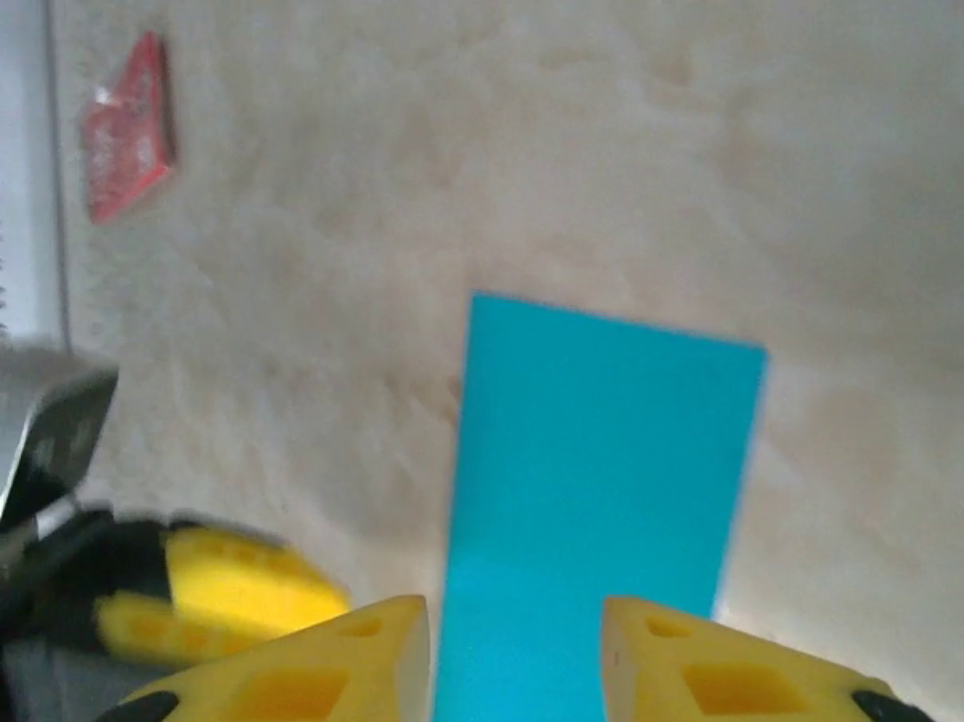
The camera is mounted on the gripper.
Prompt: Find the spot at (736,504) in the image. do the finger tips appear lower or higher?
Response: Lower.

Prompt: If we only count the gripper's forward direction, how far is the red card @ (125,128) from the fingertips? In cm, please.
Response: Roughly 35.3cm.

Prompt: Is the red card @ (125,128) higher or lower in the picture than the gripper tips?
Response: Higher.

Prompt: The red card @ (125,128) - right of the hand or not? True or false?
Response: false

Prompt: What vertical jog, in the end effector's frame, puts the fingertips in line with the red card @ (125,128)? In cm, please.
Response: Up by 5.1cm.

